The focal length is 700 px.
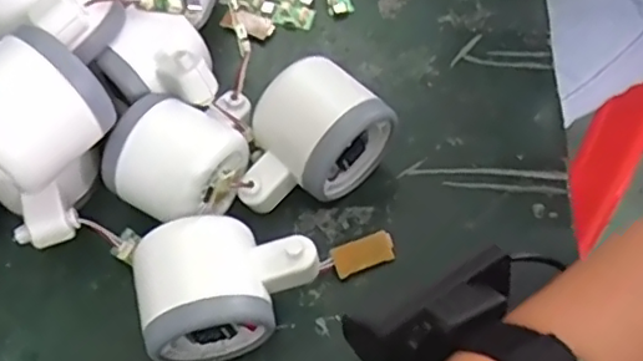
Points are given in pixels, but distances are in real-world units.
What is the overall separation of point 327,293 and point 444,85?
0.470 feet

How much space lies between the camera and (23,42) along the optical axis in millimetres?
286

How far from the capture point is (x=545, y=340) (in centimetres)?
24.6

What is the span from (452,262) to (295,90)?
0.385 ft

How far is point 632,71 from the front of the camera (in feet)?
2.22

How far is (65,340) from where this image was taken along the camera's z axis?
343 mm

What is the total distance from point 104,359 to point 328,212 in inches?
5.41

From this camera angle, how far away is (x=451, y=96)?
40.6 centimetres

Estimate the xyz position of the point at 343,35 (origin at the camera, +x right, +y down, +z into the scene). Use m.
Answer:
(0.013, -0.088, 0.429)

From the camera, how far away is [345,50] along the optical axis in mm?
426

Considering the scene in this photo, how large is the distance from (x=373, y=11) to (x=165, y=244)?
21.0cm

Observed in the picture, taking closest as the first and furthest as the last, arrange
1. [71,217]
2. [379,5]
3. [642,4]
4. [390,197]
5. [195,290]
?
[195,290] → [71,217] → [390,197] → [379,5] → [642,4]

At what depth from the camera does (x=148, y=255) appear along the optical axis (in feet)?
1.02

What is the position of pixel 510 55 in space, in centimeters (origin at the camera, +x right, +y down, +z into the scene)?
(11.0, -7.3, 41.8)

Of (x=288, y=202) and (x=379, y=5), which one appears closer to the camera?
(x=288, y=202)

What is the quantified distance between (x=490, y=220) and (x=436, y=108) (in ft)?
0.25

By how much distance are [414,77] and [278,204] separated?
0.370ft

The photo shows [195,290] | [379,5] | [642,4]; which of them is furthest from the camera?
[642,4]

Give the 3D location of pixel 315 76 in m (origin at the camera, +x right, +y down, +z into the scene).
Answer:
(-0.003, -0.053, 0.357)

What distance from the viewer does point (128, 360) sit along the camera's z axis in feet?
1.10

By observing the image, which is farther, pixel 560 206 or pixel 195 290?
pixel 560 206

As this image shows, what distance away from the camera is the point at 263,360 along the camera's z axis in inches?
13.25

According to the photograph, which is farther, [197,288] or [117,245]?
[117,245]
